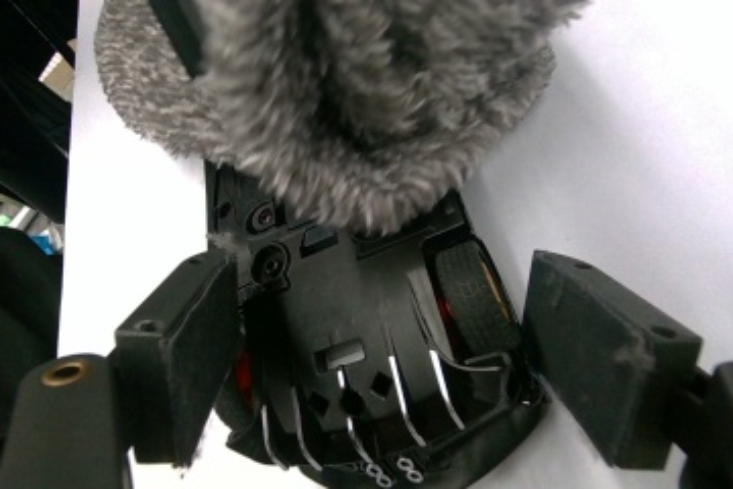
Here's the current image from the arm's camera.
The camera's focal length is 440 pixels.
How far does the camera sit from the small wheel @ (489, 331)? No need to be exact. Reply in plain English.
Close to 8 centimetres.
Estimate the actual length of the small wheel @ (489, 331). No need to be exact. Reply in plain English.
About 2 centimetres.
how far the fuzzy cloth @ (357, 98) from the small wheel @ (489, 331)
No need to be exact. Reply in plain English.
It comes to 5 centimetres.
